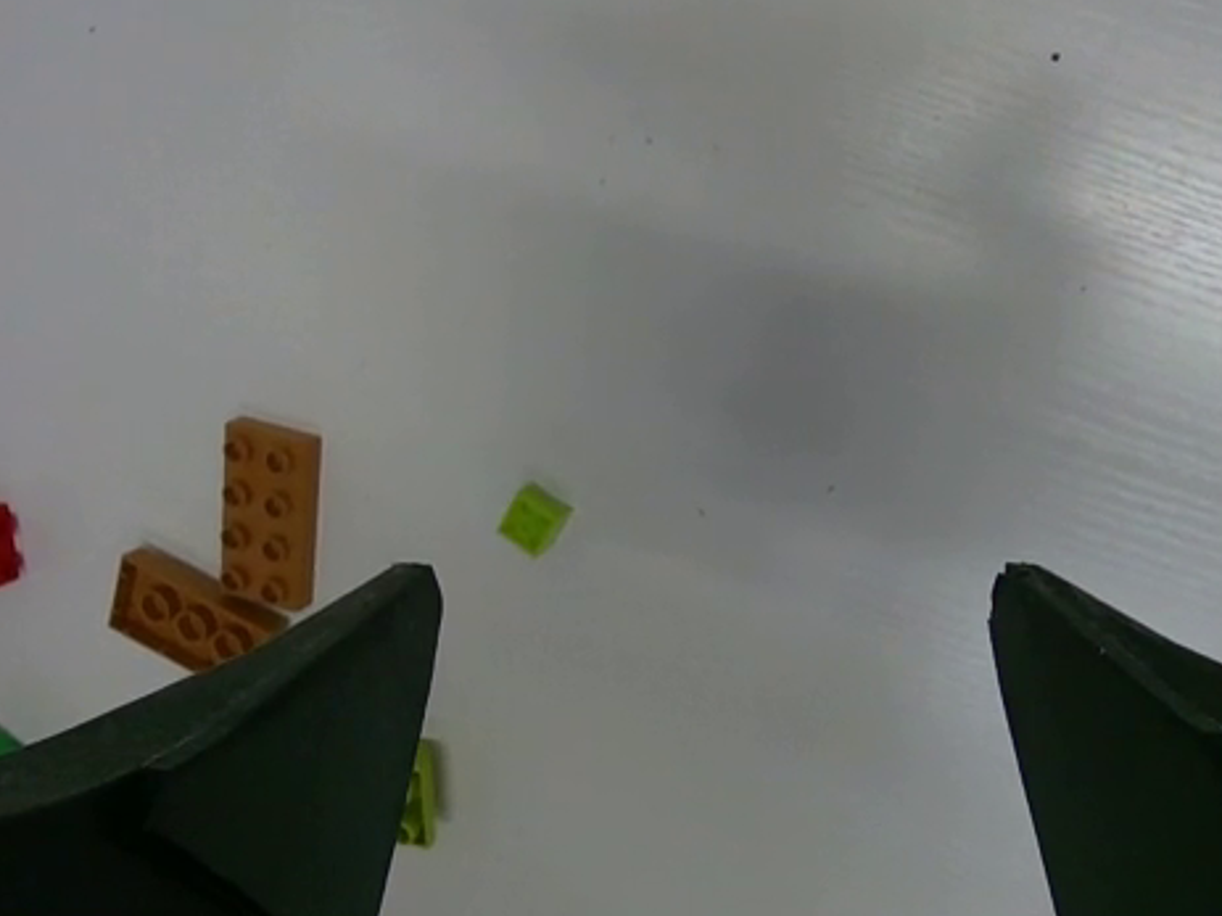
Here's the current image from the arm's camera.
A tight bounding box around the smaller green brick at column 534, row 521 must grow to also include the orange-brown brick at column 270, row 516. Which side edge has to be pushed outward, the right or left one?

left

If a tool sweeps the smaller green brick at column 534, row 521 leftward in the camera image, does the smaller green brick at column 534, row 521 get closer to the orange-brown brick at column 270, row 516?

yes

